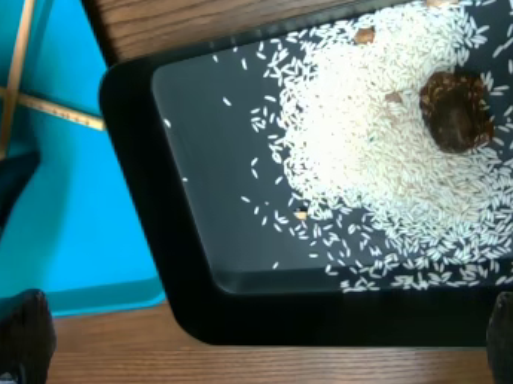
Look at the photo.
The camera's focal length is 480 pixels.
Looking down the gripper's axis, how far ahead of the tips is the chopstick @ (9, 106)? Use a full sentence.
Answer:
Measured along the approach axis, the fingertips are short of the chopstick @ (9, 106) by 25.0 centimeters.
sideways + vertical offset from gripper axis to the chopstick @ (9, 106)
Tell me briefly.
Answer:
Move the gripper 18.7 centimeters left and 4.9 centimeters down.
